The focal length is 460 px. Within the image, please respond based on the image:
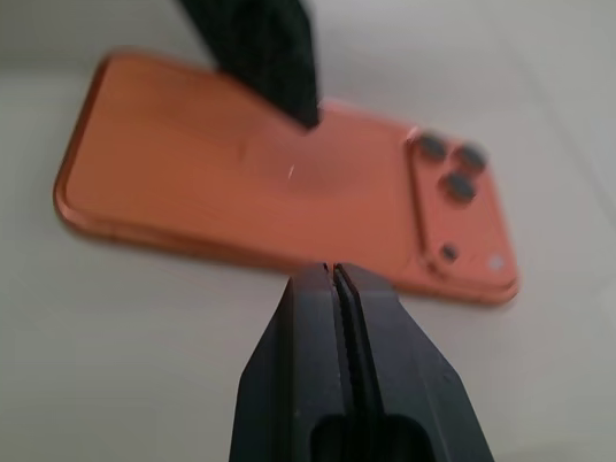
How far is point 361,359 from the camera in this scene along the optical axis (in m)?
0.065

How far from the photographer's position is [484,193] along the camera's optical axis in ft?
0.640

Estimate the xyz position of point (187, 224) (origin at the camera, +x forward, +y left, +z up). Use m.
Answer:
(0.139, 0.037, 0.002)

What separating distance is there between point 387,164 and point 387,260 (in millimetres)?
45

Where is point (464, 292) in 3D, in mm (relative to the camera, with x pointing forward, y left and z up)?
(167, -57, -23)

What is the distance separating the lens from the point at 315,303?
2.89 inches

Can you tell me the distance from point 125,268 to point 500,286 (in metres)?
0.132

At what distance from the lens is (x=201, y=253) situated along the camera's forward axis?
0.457 ft

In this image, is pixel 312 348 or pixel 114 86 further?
pixel 114 86

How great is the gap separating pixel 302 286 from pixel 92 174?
9.1 centimetres

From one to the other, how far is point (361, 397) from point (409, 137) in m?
0.156

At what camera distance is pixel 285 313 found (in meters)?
0.073

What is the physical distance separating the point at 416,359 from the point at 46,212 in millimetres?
119

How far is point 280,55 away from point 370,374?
0.099 metres

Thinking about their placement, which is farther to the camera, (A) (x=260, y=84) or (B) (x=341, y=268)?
(A) (x=260, y=84)

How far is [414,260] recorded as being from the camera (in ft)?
0.540

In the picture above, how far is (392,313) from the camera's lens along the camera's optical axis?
7.2cm

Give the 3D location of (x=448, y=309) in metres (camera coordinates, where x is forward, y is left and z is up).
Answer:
(0.168, -0.052, -0.029)

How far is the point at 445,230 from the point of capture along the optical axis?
0.176 meters

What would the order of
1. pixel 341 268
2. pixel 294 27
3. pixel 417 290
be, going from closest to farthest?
pixel 341 268
pixel 294 27
pixel 417 290

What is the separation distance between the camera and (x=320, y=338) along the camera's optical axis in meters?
0.067

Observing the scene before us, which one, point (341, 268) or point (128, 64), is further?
point (128, 64)

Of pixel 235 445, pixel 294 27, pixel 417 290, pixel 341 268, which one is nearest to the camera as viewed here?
pixel 235 445
